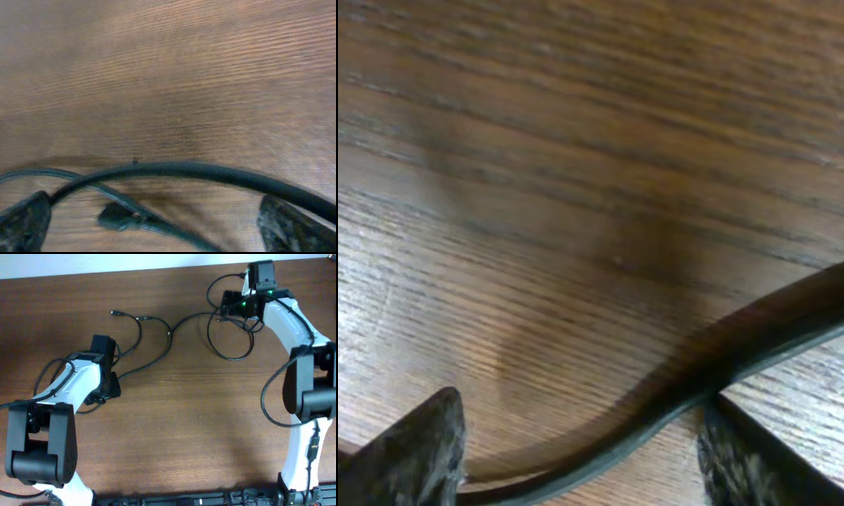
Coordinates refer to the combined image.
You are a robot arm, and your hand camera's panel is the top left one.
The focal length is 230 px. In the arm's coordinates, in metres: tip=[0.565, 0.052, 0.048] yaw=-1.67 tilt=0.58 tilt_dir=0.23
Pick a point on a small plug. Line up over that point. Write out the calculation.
Small plug: pixel (120, 217)
Going straight down, the gripper lands at: (173, 189)
Error right in the picture ≈ -0.034 m
Error up in the picture ≈ -0.018 m
Picture right, in the arm's axes = (cos(yaw), sin(yaw)) = (cos(-1.67), sin(-1.67)) = (-0.099, -0.995)
Picture up, in the arm's axes = (-sin(yaw), cos(yaw)) = (0.995, -0.099)
Move = error right × picture right + error up × picture up = -0.034 × (-0.099, -0.995) + (-0.018) × (0.995, -0.099) = (-0.015, 0.036) m
Goal = tip + move = (0.565, 0.052) + (-0.015, 0.036) = (0.550, 0.088) m
Distance to move = √((-0.015)² + 0.036²) = 0.039 m
Lined up before moving (within 0.02 m)? 0.039 ≥ 0.02, so no
